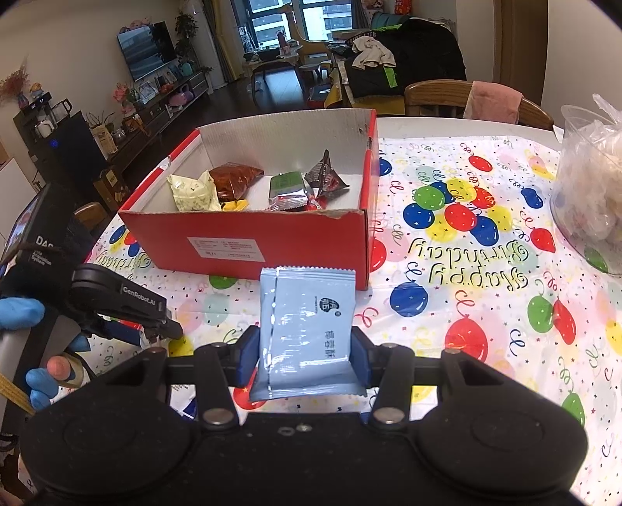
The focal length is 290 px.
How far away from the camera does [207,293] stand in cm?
32.7

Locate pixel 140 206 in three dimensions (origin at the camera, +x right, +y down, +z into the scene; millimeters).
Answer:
(-210, -74, 318)

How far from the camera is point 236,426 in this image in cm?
5.5

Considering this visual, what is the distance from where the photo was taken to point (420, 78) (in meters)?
1.47

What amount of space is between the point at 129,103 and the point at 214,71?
189.7cm

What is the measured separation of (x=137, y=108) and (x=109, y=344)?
3335 mm

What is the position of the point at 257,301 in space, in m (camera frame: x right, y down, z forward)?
(-0.052, 0.038, 0.307)

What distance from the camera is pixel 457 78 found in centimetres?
143.9

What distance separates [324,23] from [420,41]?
10.602 feet

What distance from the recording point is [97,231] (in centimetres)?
58.2

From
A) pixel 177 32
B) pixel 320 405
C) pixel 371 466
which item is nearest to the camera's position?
pixel 371 466

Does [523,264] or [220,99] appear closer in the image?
[523,264]

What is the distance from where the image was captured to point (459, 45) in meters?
1.34

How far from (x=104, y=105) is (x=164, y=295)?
3132mm

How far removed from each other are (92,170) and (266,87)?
2.56 m

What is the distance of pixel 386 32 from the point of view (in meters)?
1.40

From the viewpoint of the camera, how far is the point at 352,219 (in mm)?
216

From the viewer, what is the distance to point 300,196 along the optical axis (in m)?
0.33

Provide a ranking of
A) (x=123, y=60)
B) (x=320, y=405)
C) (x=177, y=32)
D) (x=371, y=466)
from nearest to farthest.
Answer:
(x=371, y=466) → (x=320, y=405) → (x=123, y=60) → (x=177, y=32)

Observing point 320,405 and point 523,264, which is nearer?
point 320,405

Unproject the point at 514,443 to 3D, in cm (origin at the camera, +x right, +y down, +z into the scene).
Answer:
(4.2, 3.6, 3.9)

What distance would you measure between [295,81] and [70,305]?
13.145 ft

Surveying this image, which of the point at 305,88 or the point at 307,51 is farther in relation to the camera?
the point at 307,51
